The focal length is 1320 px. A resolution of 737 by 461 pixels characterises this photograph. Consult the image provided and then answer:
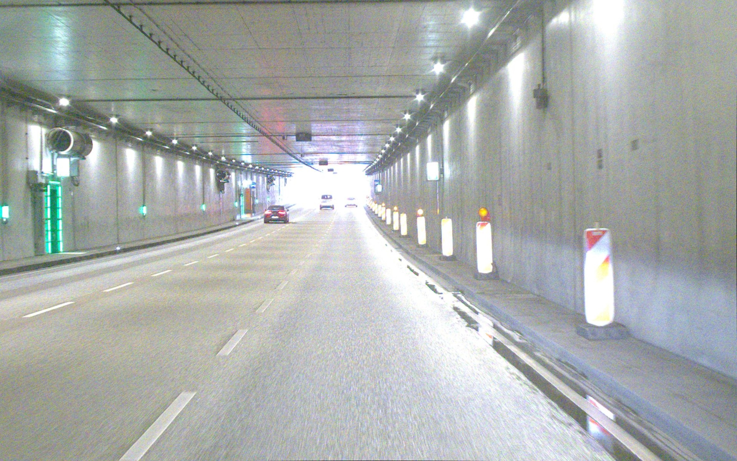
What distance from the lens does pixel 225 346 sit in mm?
14984

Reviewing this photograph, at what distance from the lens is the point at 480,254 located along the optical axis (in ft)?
109

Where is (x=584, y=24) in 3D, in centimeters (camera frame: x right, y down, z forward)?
(297, -272, 1790)

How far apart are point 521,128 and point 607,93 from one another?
8925mm

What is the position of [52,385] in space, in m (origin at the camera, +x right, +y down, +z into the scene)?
(-2.71, 1.37, 11.35)

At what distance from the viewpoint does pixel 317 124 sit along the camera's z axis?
56.8m

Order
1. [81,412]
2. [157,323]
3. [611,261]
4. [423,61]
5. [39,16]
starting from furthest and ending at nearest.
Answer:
[423,61] > [39,16] > [157,323] > [611,261] > [81,412]

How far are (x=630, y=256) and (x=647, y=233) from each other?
0.81 m

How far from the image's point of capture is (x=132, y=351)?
1426cm

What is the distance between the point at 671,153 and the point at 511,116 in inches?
540

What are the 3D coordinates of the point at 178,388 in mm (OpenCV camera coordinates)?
(-1608, 1386, 11256)

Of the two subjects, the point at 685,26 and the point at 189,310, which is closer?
the point at 685,26

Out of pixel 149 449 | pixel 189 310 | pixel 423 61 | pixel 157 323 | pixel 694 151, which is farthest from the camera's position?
pixel 423 61

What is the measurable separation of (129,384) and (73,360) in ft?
6.15

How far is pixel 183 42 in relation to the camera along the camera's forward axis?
2798 cm

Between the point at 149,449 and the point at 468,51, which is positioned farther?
the point at 468,51

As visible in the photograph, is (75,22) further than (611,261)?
Yes

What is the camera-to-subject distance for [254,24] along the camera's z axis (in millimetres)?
25392

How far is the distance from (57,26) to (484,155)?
11227 mm

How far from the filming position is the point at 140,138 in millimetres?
56184

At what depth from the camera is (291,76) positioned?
116 feet

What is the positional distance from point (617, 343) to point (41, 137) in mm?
27976

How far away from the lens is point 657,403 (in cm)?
993
